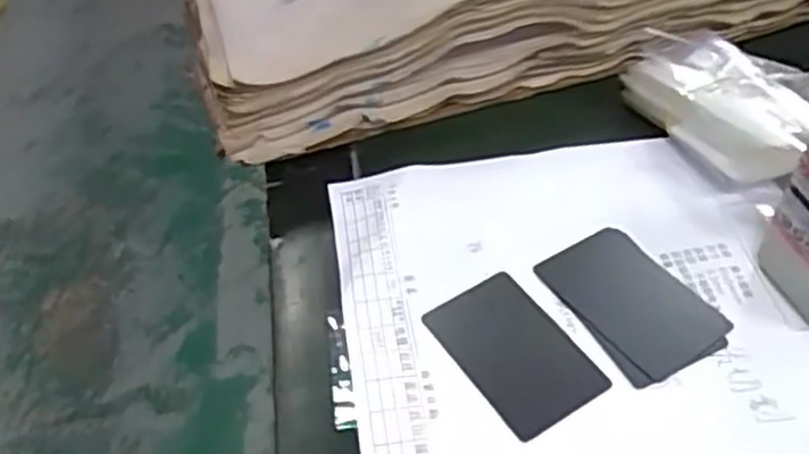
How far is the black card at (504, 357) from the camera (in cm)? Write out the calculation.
Opposite edges: (465, 291), (568, 415)
Actual size: about 7.9 cm
Size in the image = sqrt((568 - 465)^2 + (415 - 291)^2) = 161 px
Focal length: about 810 px
Depth = focal length * actual size / size in the image = 810 * 7.9 / 161 = 39.7 cm
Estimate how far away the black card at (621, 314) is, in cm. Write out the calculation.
Opposite edges: (566, 247), (700, 359)
Actual size: about 9.0 cm
Size in the image = sqrt((700 - 566)^2 + (359 - 247)^2) = 175 px
Depth = focal length * actual size / size in the image = 810 * 9.0 / 175 = 41.7 cm
